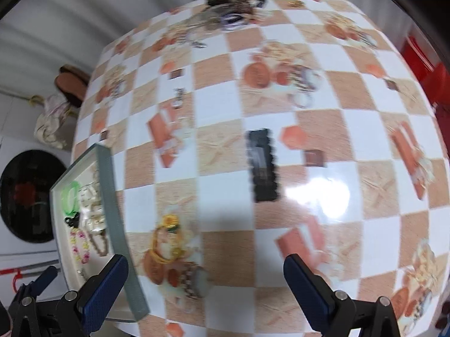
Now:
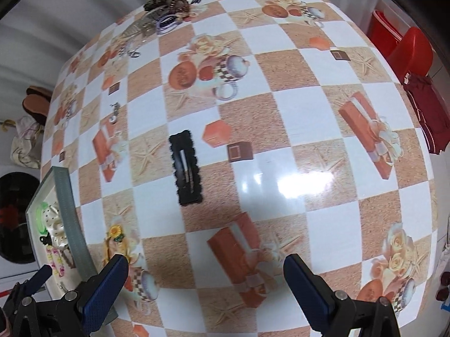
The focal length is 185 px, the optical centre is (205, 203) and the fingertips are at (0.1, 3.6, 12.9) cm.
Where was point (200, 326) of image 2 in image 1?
[248, 326]
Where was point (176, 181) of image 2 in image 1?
[253, 177]
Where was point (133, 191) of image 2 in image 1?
[199, 181]
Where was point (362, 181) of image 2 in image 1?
[404, 199]
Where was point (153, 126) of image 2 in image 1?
[226, 118]
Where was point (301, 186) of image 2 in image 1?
[360, 197]
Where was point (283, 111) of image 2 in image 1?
[350, 128]
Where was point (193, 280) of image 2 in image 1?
[254, 279]
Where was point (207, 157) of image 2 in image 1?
[283, 158]
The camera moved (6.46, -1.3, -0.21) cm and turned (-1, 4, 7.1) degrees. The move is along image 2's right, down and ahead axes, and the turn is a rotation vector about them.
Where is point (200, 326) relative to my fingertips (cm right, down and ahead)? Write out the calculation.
Match in image 1: (248, 326)
Lens distortion: too large to triangulate
Estimated depth ≈ 19.6 cm
Right of the camera ≈ -0.6 cm
Down from the camera ≈ 15.5 cm
From the fingertips = (right, down, depth) − fingertips = (-0.6, 15.5, 19.6) − (0.1, 3.6, 12.9) = (-0.7, 11.9, 6.7) cm
Is that point where the fingertips would close? no
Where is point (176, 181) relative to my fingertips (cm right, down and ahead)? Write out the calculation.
Match in image 1: (253, 177)
Lens distortion: small
With the camera's turn undone = (253, 177) rotated by (1, -4, -7.1) degrees = (236, 169)
Parallax in x = 236 − 176 = 60 px
Pixels from centre = 236 − 205 = 31 px
Depth = (focal length × move right − pixels from centre × move ahead) / parallax = (185 × 6.46 − 31 × (-0.21)) / 60 = (1195.1 − (-6.51)) / 60 = 1201.61 / 60 = 20.0 cm
Right of the camera = (x − centre x) × depth / focal length = (176 − 205) × 20.0 / 185 = -3.1 cm
Down from the camera = (y − centre y) × depth / focal length = (181 − 203) × 20.0 / 185 = -2.4 cm
From the fingertips = (right, down, depth) − fingertips = (-3.1, -2.4, 20.0) − (0.1, 3.6, 12.9) = (-3.2, -6.0, 7.1) cm
Is that point where the fingertips would close? no
